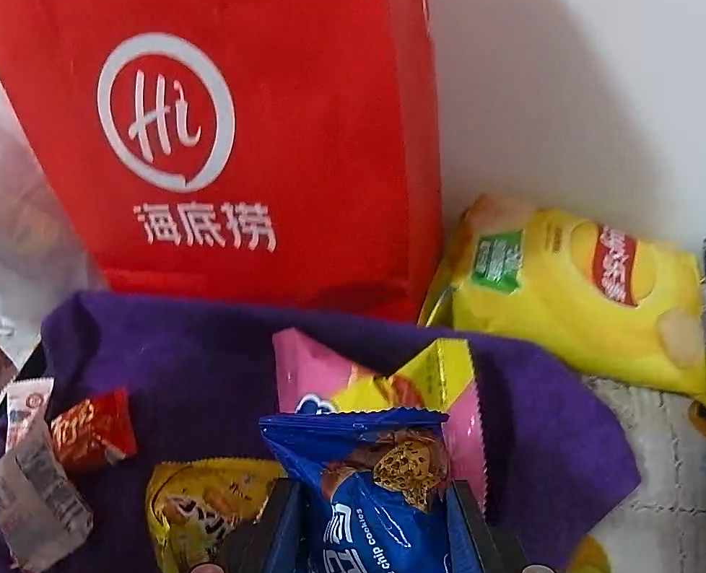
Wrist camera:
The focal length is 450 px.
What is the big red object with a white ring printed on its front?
A red carrier bag

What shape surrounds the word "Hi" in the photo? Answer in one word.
Circle

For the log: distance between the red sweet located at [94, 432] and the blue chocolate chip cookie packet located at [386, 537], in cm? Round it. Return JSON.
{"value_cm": 20}

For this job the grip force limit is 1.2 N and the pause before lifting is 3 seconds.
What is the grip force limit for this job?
The grip force limit is 1.2 N.

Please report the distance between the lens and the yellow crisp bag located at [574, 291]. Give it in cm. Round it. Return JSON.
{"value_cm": 22}

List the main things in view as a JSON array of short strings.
["red bag", "yellow crisp bag", "purple cloth", "pink and yellow packet", "blue cookie packet", "small yellow packet", "small red packet", "crumpled whitish packet"]

